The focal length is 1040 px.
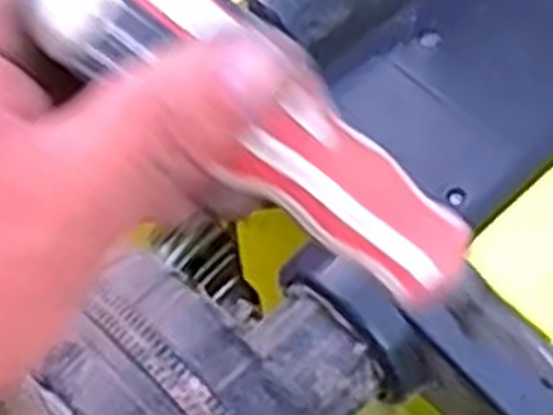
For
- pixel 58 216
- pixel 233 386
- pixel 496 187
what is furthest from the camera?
pixel 496 187

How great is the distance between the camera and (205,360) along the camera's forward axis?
1.123ft

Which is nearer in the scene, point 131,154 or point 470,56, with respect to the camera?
point 131,154

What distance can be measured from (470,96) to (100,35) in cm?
27.5

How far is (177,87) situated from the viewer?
20.2 cm

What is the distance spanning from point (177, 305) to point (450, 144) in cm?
15.3

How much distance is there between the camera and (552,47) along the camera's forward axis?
0.471m

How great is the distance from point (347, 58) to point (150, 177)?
0.266m

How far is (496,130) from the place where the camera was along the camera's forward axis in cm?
45.0

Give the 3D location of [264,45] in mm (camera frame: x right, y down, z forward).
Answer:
(-2, -31, 200)

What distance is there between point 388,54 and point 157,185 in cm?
27.4

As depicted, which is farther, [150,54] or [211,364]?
[211,364]

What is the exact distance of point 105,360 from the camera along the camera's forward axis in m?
0.345

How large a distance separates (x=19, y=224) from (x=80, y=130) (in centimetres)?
2.2

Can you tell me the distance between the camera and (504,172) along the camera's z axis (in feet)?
1.443

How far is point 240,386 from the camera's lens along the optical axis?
1.105ft

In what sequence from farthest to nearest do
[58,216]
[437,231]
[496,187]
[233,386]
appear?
[496,187] → [233,386] → [437,231] → [58,216]

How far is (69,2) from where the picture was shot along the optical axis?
21.3cm

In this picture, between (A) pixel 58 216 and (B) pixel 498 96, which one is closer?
(A) pixel 58 216

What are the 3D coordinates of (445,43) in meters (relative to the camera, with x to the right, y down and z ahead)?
(0.077, -0.075, 0.474)

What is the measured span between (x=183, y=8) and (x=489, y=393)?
231 mm

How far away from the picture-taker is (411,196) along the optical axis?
0.768 ft

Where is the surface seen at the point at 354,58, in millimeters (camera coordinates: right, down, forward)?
(35, -66, 460)
